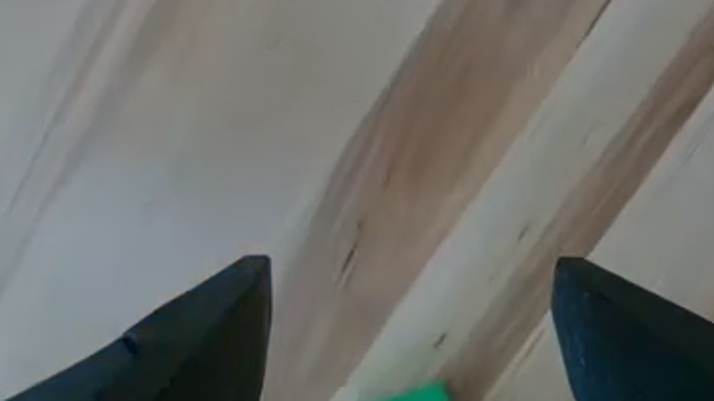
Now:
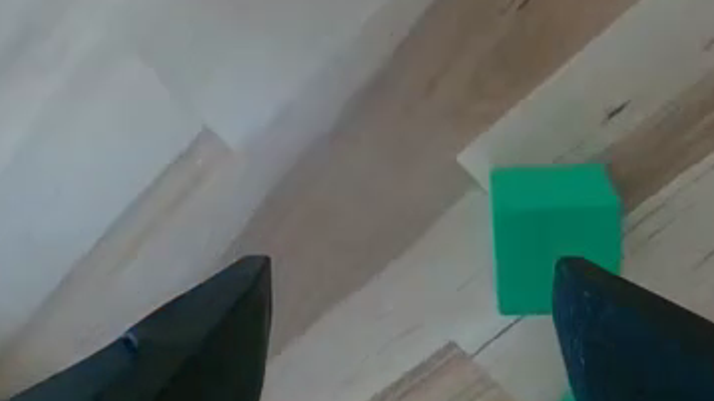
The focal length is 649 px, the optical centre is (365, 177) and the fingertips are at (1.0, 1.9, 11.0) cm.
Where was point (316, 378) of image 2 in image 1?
out of view
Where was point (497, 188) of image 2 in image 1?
out of view
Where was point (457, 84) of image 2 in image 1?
[317, 348]
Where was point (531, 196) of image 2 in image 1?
out of view
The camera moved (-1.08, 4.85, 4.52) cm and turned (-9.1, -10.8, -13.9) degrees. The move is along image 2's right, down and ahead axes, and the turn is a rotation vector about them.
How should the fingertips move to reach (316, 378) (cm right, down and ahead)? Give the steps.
Match in image 1: out of view, so can't triangulate
Estimated depth ≈ 22.0 cm
Right of the camera = (x − centre x) × depth ÷ focal length = (316 − 365) × 22.0 ÷ 649 = -1.7 cm
Down from the camera = (y − centre y) × depth ÷ focal length = (378 − 177) × 22.0 ÷ 649 = 6.8 cm
From the fingertips = (right, down, depth) − fingertips = (-1.7, 6.8, 22.0) − (1.0, 1.9, 11.0) = (-2.7, 4.9, 11.0) cm
Would closing now pinch that exact spot? no
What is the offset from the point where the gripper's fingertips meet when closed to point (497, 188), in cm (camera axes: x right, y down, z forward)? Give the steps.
Match in image 1: out of view, so can't triangulate
Estimated depth ≈ 17.4 cm
Right of the camera = (x − centre x) × depth ÷ focal length = (497 − 365) × 17.4 ÷ 649 = 3.5 cm
Down from the camera = (y − centre y) × depth ÷ focal length = (188 − 177) × 17.4 ÷ 649 = 0.3 cm
From the fingertips = (right, down, depth) − fingertips = (3.5, 0.3, 17.4) − (1.0, 1.9, 11.0) = (2.5, -1.6, 6.4) cm
Would closing now pinch that exact spot? no
